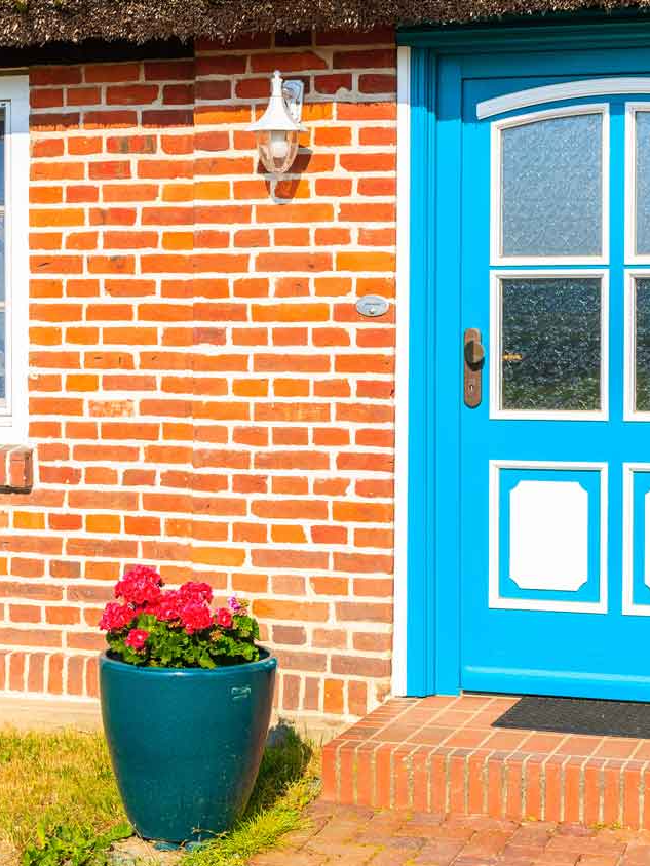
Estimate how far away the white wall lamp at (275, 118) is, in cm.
557.0
